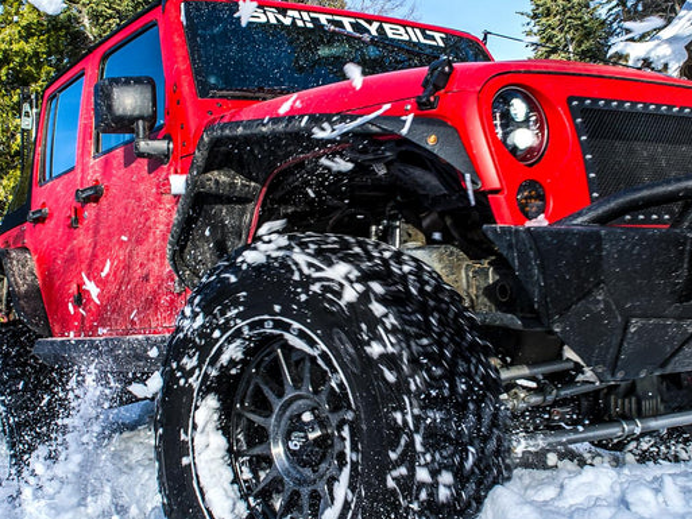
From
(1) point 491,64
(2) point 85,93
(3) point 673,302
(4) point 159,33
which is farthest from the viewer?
(2) point 85,93

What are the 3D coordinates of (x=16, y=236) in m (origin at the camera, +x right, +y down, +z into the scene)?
(-1.95, -0.14, 5.04)

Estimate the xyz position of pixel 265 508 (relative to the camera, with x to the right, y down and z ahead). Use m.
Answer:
(-0.22, 0.70, 2.37)

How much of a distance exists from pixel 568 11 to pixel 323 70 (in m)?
34.5

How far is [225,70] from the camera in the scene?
338cm

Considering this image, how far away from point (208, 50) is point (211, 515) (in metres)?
1.91

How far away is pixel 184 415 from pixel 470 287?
0.91m

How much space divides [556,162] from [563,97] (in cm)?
21

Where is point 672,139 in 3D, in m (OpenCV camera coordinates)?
(1.02, -0.38, 2.54)

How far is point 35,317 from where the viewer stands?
4.49 meters

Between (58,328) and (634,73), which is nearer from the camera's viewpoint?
(634,73)

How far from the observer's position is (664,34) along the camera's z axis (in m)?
25.6

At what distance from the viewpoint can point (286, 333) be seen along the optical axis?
87.4 inches

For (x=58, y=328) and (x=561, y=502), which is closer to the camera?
(x=561, y=502)

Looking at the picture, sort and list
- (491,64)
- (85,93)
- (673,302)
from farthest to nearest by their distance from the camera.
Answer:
(85,93), (491,64), (673,302)

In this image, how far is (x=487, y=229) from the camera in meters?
2.10

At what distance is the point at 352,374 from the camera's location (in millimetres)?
1998

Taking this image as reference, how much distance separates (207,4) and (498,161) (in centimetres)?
191

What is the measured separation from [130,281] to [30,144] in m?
2.18

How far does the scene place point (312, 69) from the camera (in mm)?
3599

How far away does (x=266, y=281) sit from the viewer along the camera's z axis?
2280 millimetres

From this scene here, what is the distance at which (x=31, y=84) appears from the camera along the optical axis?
14428mm

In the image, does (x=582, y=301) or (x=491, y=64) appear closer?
(x=582, y=301)
